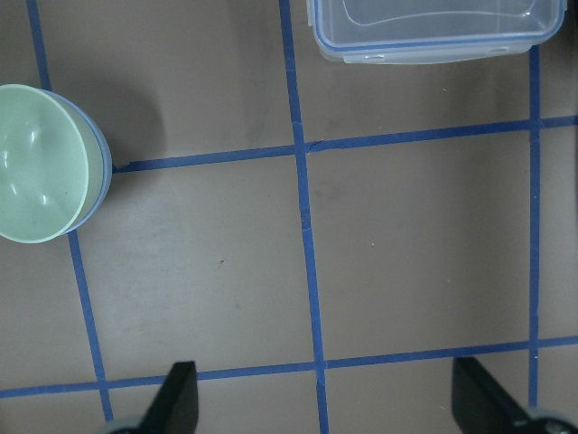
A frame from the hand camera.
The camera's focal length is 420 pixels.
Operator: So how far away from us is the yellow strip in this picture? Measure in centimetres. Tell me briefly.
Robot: No yellow strip in view, so I can't say.
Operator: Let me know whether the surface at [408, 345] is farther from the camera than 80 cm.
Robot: No.
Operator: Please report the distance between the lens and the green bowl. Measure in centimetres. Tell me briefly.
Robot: I'd estimate 41.9 cm.
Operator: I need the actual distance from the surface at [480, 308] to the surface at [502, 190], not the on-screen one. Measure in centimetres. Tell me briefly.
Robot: Roughly 13.0 cm in a straight line.
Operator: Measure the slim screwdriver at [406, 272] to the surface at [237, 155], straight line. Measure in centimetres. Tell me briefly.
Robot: This image doesn't seem to have a slim screwdriver in it.
